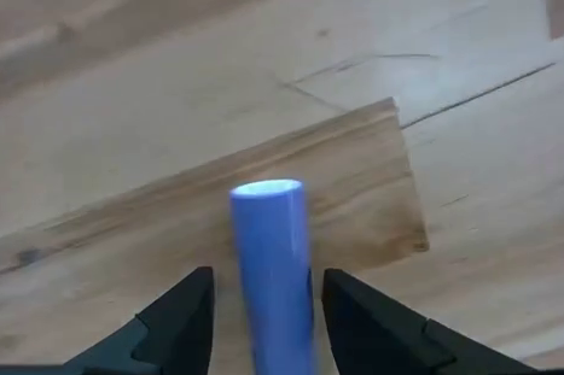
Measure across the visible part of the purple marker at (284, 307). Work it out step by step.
Actual span ≈ 1.6 cm
Opposite edges: (247, 310), (312, 305)
Span in the image = √((312 − 247)² + (310 − 305)²) = 65 px
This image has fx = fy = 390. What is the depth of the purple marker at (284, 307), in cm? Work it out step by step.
Depth = focal length × actual span ÷ span in the image = 390 × 1.6 ÷ 65 = 9.6 cm
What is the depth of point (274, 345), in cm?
9.8
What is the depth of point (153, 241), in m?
0.108
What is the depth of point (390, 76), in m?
0.095
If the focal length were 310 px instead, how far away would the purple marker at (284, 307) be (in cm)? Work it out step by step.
Depth = focal length × actual span ÷ span in the image = 310 × 1.6 ÷ 65 = 7.6 cm
